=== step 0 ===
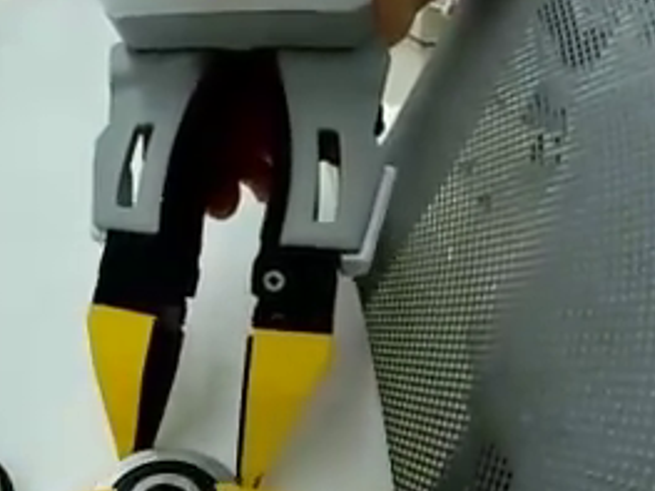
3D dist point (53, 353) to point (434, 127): 20.8 cm
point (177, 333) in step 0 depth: 15.2 cm
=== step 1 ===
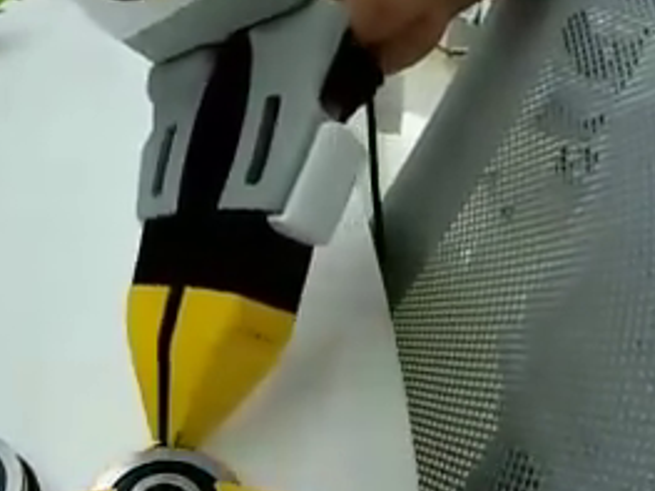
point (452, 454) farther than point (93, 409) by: 3.3 cm
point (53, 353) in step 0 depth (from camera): 17.7 cm
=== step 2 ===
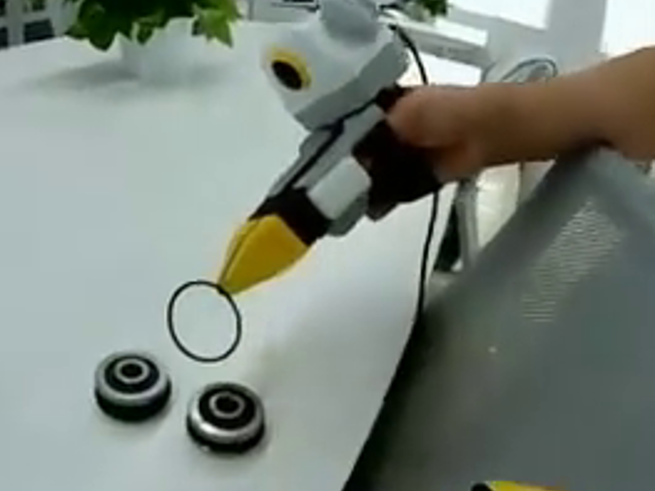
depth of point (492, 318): 34.8 cm
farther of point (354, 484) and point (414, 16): point (414, 16)
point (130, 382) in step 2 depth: 27.0 cm
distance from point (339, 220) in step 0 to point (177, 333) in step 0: 5.9 cm
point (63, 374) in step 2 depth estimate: 28.5 cm
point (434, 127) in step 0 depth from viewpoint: 26.6 cm
